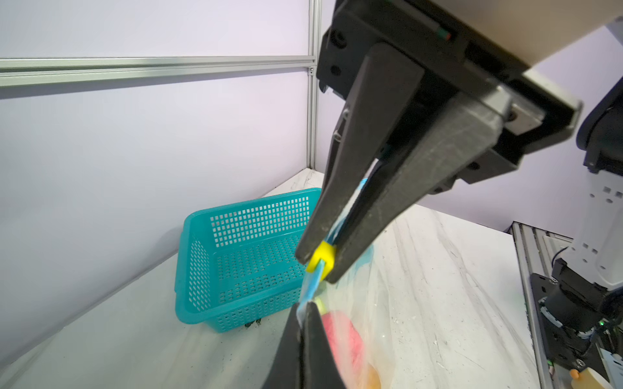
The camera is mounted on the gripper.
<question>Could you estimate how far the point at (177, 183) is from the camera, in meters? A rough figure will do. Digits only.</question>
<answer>0.53</answer>
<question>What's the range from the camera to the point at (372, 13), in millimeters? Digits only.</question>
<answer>79</answer>
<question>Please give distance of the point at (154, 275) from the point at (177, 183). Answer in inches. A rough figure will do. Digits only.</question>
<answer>8</answer>
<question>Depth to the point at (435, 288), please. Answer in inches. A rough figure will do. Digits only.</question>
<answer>19</answer>
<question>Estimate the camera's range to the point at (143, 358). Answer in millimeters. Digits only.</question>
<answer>360</answer>
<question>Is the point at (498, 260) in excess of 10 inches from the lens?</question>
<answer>Yep</answer>
